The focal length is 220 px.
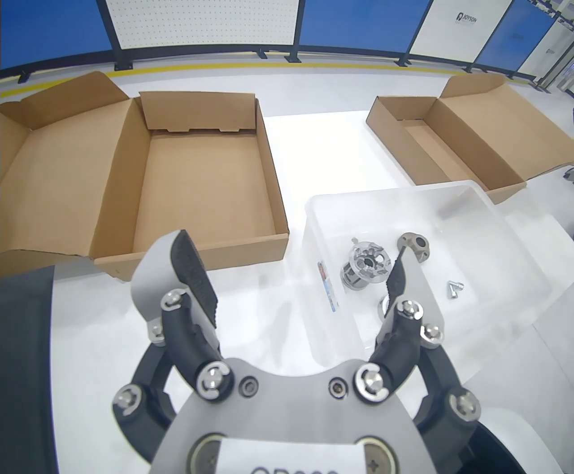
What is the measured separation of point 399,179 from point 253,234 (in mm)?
327

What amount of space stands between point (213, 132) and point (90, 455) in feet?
1.673

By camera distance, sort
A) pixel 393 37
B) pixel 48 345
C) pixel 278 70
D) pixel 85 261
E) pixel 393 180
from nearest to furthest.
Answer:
pixel 48 345, pixel 85 261, pixel 393 180, pixel 278 70, pixel 393 37

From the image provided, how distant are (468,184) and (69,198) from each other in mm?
572

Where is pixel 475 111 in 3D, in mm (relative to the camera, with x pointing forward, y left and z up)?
(497, -492, 318)

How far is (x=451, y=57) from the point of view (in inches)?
80.21

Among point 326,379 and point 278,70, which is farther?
point 278,70

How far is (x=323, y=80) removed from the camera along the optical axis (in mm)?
1526

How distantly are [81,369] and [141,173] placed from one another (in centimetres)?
28.9

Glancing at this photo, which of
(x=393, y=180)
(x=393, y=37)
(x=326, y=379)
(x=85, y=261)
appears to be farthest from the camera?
(x=393, y=37)

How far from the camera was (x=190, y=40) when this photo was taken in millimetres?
1320

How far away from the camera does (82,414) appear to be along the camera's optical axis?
209mm

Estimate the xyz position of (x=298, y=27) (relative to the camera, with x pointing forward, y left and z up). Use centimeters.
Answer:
(147.9, -13.7, 154.0)

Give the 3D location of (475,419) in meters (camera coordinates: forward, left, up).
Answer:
(0.059, -0.060, -0.056)

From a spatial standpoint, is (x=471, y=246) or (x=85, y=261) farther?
(x=471, y=246)

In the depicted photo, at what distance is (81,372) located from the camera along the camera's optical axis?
22.8 centimetres

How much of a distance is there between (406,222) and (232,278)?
0.311m

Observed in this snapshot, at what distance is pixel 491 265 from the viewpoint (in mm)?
313

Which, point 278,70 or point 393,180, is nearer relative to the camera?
point 393,180

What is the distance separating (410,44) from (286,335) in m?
2.743

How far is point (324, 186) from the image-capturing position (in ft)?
1.317

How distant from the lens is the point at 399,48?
1840 millimetres

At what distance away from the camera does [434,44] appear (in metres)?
1.867
